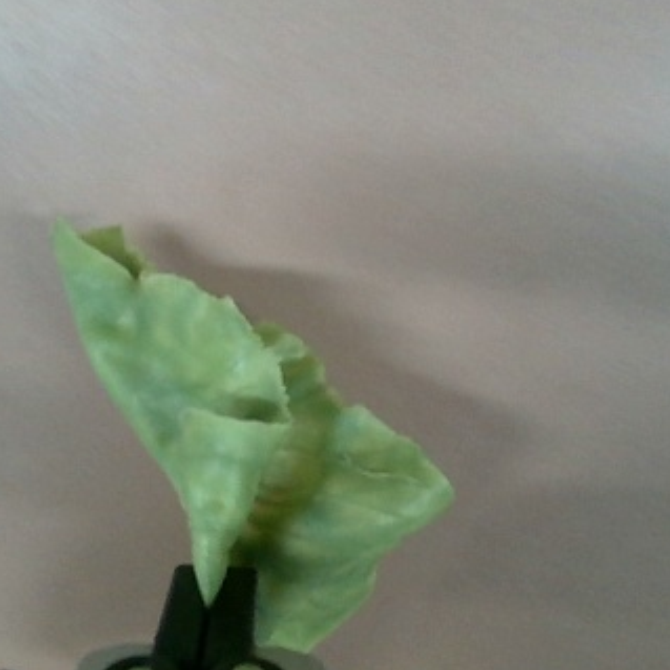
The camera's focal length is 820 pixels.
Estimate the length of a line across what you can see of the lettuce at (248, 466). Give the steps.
True size ≈ 8.5 cm
Edge pixels: (70, 306), (373, 578)
Size in the image = √((373 - 70)² + (578 - 306)²) = 407 px
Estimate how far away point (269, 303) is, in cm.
21.3
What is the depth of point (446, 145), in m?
0.199
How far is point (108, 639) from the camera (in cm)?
24.2
